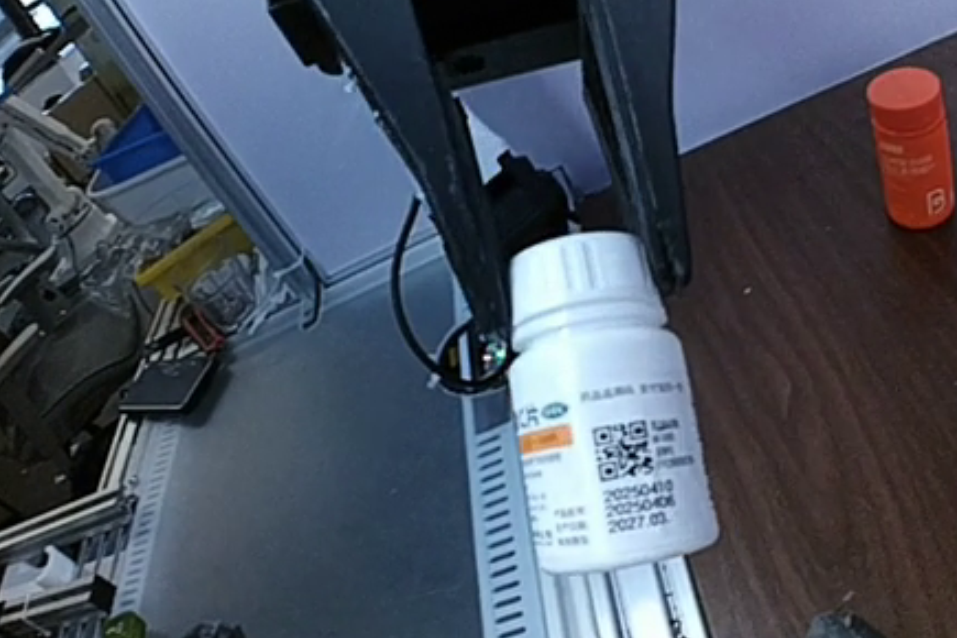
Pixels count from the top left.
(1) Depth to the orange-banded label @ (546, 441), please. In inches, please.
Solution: About 4.8 inches.
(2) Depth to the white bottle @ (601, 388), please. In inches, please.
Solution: About 4.7 inches.
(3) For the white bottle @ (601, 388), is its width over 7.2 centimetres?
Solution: No
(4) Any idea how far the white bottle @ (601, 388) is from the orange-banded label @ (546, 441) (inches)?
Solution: It's about 0.5 inches.
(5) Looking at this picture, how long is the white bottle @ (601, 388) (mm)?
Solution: Best guess, 57 millimetres.
